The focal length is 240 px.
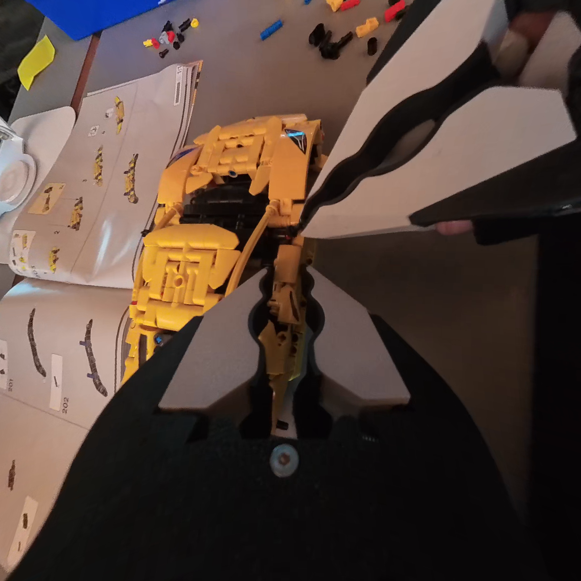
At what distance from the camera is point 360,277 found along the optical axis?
0.569ft

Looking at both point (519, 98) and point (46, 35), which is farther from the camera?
point (46, 35)

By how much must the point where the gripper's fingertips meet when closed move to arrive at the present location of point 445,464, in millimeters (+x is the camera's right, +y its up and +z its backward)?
(33, -52, 100)

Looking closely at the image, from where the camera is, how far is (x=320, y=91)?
0.21m

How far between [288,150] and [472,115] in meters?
0.10

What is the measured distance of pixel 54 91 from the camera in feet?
1.19

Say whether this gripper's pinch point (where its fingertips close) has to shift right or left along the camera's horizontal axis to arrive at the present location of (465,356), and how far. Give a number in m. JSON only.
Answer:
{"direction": "right", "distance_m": 0.104}

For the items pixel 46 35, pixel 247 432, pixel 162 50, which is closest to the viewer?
pixel 247 432

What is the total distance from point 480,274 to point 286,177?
0.13 m

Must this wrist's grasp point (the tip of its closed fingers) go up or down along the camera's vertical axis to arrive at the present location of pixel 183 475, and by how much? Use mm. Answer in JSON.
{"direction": "down", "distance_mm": 50}

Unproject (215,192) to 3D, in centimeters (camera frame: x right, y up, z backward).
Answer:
(-5.3, 7.0, -17.4)

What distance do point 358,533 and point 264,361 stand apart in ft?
0.14

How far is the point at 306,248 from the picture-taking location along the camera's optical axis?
0.523ft

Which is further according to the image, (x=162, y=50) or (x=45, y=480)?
(x=162, y=50)

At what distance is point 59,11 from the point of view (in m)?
0.33

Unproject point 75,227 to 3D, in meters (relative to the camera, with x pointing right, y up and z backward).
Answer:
(-0.232, 0.068, -0.263)

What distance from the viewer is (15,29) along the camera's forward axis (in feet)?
6.62

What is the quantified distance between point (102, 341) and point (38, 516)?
0.17m

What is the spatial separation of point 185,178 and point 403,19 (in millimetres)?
153

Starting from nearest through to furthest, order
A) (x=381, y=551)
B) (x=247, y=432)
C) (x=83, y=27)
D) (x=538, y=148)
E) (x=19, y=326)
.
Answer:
(x=381, y=551), (x=538, y=148), (x=247, y=432), (x=19, y=326), (x=83, y=27)

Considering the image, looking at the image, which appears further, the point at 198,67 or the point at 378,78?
the point at 198,67

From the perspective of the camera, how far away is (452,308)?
5.99 inches

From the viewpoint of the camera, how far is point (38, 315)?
0.811 feet

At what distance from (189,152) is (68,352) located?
21.6 cm

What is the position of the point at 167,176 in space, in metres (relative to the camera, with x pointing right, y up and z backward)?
(-0.095, 0.087, -0.187)

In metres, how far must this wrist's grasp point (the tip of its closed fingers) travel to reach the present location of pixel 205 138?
0.14

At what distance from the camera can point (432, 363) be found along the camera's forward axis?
0.15m
